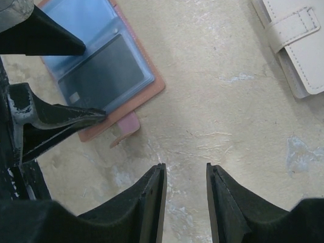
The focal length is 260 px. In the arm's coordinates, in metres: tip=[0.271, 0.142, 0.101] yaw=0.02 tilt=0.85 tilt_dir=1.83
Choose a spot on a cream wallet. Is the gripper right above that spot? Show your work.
Cream wallet: pixel (323, 28)
Spot straight below the gripper: (213, 160)
Offset right in the image ≈ 0.087 m
Offset up in the image ≈ 0.097 m
Image right, in the arm's axes = (cos(yaw), sin(yaw)) = (cos(0.02), sin(0.02)) = (1.000, 0.020)
Image up, in the arm's axes = (-sin(yaw), cos(yaw)) = (-0.020, 1.000)
Move = offset right × image right + offset up × image up = 0.087 × (1.000, 0.020) + 0.097 × (-0.020, 1.000) = (0.085, 0.099) m
New position = tip + move = (0.271, 0.142) + (0.085, 0.099) = (0.356, 0.241) m
Length of the move = √(0.085² + 0.099²) = 0.130 m
Lined up (within 0.02 m)? 0.130 ≥ 0.02, so no
